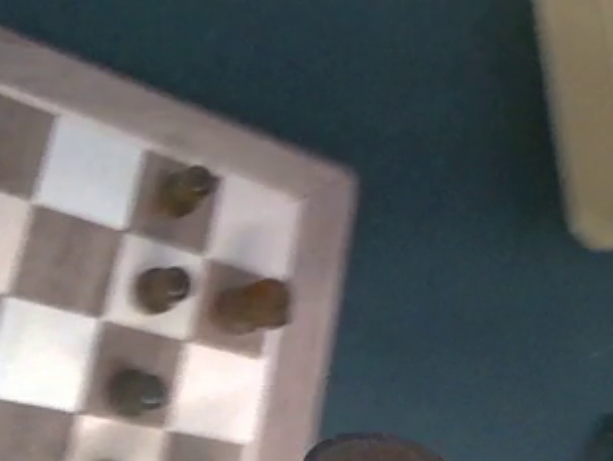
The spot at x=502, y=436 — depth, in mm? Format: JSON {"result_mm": 364}
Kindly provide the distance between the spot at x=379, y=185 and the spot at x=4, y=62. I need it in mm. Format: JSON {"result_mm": 164}
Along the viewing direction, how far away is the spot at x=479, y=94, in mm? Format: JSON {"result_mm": 398}
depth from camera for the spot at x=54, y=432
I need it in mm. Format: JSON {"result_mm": 243}
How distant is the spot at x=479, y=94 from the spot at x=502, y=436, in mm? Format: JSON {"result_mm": 172}
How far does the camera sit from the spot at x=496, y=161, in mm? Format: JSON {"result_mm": 396}
